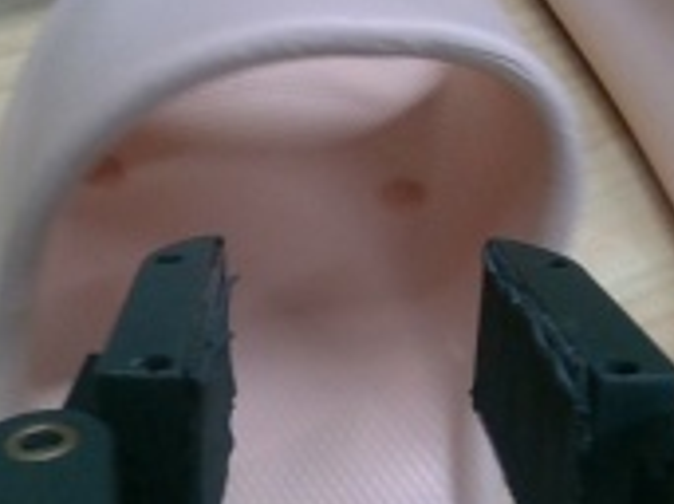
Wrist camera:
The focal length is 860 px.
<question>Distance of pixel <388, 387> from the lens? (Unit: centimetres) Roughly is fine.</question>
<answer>It's about 18 centimetres away.</answer>
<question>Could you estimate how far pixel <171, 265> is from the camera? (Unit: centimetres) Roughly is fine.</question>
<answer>About 10 centimetres.</answer>
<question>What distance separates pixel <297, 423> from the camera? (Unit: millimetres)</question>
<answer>About 170 millimetres.</answer>
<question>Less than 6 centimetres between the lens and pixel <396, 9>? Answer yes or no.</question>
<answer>No.</answer>
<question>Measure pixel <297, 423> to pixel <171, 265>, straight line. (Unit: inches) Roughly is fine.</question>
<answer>They're about 3 inches apart.</answer>
